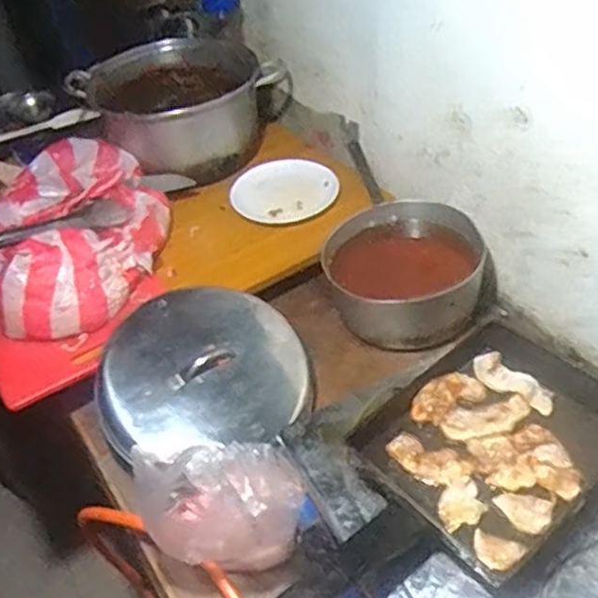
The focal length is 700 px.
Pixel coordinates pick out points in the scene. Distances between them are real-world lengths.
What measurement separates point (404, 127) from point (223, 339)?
44.4 cm

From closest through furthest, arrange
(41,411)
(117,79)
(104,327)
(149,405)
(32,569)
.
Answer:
(149,405) → (104,327) → (117,79) → (32,569) → (41,411)

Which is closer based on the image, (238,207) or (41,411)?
(238,207)

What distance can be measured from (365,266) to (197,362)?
0.341 m

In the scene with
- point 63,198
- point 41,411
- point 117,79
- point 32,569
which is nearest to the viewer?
point 63,198

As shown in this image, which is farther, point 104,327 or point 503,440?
point 104,327

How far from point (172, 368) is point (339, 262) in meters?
0.344

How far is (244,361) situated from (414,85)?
1.530 ft

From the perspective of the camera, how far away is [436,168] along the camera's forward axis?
1.083 meters

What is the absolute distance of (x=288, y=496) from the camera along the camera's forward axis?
72.0 cm

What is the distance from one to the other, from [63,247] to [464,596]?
68.6 cm

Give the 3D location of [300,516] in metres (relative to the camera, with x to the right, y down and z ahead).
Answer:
(0.002, 0.240, 0.784)

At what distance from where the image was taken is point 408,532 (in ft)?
2.159

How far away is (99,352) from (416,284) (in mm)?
490

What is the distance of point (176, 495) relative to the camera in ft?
2.754

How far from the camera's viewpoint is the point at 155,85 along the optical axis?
55.37 inches

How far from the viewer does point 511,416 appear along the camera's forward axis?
76.6cm

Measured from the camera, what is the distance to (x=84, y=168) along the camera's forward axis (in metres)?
1.178

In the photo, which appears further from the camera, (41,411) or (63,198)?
(41,411)

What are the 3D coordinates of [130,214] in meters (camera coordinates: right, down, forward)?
(-0.271, -0.135, 1.129)

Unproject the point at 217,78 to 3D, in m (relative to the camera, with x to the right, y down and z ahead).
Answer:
(-0.167, -0.451, 1.429)

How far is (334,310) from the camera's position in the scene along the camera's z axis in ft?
3.665

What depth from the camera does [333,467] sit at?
78.2 centimetres
